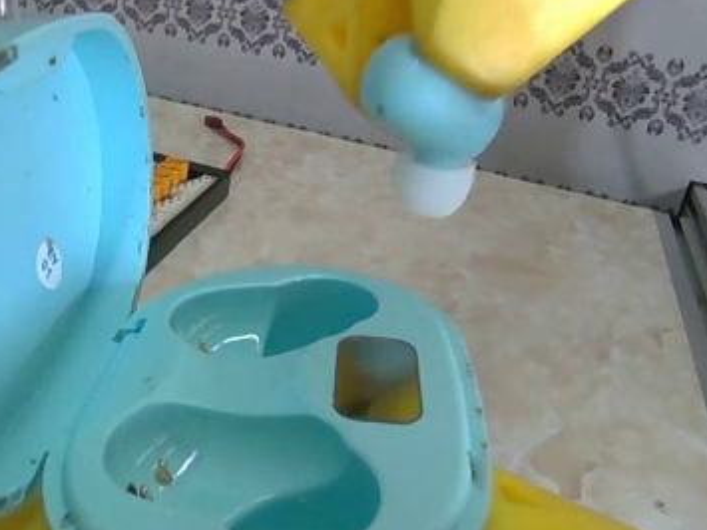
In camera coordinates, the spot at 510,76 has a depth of 0.108 m.
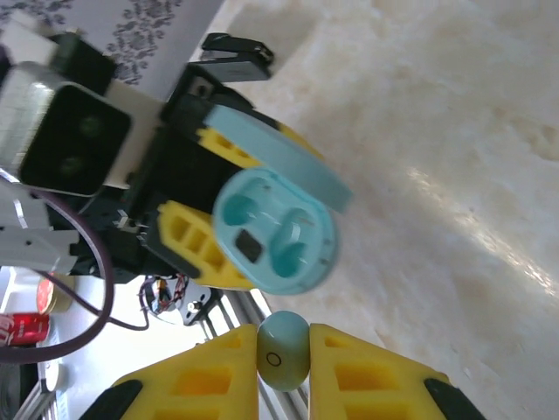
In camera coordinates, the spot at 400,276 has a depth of 0.286 m.
